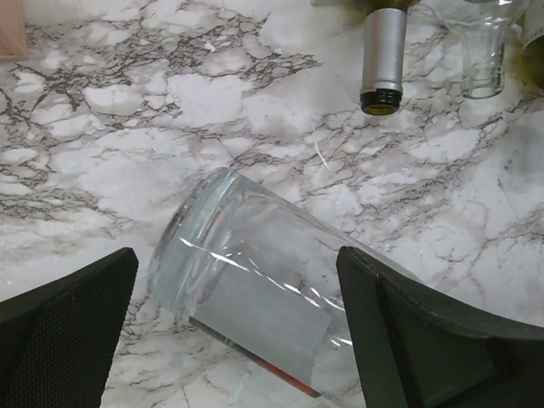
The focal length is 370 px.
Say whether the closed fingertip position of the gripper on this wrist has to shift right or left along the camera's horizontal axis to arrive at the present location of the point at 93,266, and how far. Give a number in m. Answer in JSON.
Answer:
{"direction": "left", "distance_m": 0.043}

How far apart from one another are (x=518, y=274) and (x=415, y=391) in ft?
1.087

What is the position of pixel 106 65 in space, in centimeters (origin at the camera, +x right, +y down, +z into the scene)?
(-12.0, -10.0, 26.1)

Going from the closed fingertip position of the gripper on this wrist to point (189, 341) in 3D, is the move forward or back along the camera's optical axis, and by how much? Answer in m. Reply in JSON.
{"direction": "forward", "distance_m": 0.115}

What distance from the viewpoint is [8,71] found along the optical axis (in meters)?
0.243

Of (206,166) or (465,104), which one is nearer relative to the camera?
(206,166)

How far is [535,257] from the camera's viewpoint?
35.5 centimetres

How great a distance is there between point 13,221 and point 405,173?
0.304 m

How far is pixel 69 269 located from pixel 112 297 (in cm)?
15.0

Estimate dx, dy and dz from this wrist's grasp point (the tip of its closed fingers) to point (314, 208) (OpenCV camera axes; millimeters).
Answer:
(48, -17, 149)

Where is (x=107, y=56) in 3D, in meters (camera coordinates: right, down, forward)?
(-0.120, -0.107, 0.262)

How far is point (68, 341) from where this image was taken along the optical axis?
92 mm

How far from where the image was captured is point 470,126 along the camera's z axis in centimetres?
34.4

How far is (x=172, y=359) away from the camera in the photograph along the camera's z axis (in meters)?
0.260

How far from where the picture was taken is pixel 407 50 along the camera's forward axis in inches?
13.05

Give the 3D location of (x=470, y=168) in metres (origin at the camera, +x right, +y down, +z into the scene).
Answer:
(0.179, -0.032, 0.341)

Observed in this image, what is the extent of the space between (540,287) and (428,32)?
25.8 cm

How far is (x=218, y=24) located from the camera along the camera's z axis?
0.286 meters

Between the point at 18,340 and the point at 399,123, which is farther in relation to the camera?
the point at 399,123

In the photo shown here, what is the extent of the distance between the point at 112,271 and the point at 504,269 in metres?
0.349

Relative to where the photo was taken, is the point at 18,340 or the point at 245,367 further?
the point at 245,367

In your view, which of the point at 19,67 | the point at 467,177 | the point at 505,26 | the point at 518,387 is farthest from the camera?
the point at 467,177

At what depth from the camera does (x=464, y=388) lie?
0.210 feet

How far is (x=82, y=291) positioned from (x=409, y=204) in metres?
0.281

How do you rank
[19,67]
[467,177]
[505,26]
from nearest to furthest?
[19,67] → [505,26] → [467,177]

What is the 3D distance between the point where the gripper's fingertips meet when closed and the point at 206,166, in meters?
0.141

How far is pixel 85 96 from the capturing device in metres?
0.256
